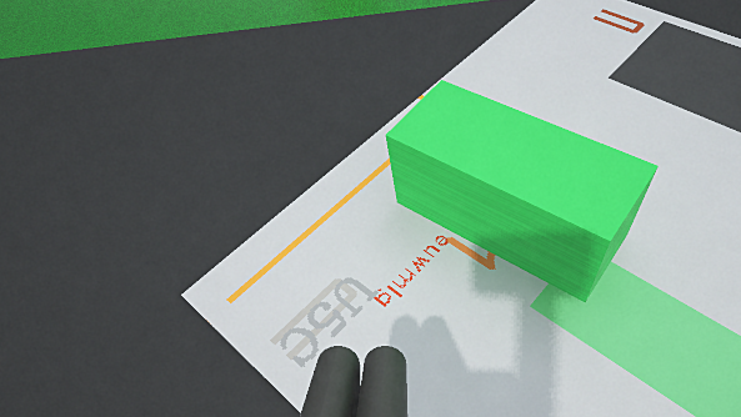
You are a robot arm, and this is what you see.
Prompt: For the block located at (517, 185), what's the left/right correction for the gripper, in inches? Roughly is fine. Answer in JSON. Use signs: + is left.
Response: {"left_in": -2}

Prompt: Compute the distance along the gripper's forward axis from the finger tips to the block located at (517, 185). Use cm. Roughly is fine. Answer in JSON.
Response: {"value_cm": 8}

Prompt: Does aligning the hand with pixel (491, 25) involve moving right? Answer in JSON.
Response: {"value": true}

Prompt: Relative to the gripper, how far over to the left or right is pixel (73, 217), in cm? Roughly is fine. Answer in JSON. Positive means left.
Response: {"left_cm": 17}

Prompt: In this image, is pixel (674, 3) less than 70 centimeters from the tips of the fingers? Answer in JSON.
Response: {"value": true}

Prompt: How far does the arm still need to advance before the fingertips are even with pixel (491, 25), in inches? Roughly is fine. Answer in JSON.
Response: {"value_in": 10}

